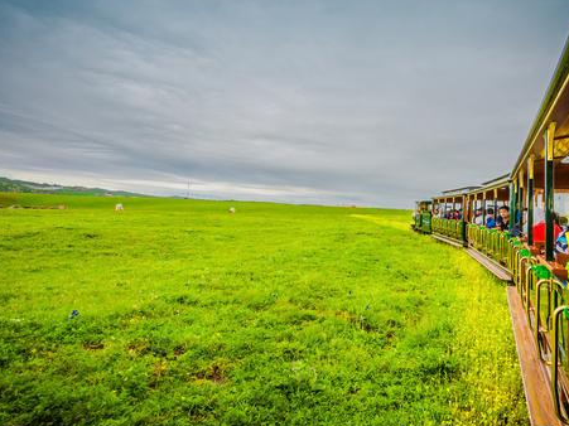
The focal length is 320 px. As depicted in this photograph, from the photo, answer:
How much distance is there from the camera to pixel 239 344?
19.1 feet

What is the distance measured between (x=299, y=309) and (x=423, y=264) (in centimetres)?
698

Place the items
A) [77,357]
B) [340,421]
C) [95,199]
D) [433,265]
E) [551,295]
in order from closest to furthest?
[551,295]
[340,421]
[77,357]
[433,265]
[95,199]

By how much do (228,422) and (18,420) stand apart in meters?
2.33

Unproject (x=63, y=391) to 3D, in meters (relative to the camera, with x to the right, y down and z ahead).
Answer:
(-2.77, 2.26, 4.56)

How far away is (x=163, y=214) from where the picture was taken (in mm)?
45497

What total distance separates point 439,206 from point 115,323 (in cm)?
2179

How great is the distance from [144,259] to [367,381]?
1269 centimetres

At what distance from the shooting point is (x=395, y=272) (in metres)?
11.1

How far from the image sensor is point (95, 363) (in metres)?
5.30

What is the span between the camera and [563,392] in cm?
274

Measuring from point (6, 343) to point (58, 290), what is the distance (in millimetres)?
3859

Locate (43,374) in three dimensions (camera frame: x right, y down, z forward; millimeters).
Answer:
(-3319, 2247, 5026)

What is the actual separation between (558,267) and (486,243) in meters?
7.44

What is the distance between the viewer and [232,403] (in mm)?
4193

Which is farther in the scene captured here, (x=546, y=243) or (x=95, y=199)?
(x=95, y=199)

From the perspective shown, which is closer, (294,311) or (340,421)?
(340,421)

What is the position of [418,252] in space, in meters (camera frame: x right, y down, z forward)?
(6.67, 1.92, 15.38)

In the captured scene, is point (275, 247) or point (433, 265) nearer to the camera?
point (433, 265)

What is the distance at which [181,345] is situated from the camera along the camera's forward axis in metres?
5.97

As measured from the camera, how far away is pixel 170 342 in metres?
6.06

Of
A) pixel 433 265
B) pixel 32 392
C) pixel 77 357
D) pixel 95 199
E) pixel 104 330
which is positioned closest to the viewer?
pixel 32 392

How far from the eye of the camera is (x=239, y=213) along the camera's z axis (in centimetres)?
5885
